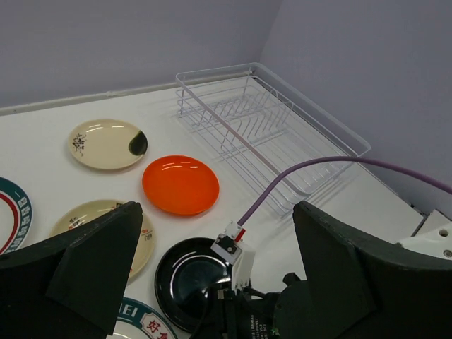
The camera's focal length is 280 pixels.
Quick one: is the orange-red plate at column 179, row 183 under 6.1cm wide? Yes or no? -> no
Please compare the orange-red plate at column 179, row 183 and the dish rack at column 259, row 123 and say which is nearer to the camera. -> the orange-red plate
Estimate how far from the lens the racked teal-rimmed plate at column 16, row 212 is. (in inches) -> about 16.0in
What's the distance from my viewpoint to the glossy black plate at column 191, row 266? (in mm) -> about 437mm
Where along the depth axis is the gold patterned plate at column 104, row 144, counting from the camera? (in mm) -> about 562mm
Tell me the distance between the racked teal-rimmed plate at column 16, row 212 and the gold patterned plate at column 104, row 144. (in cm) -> about 20.4cm
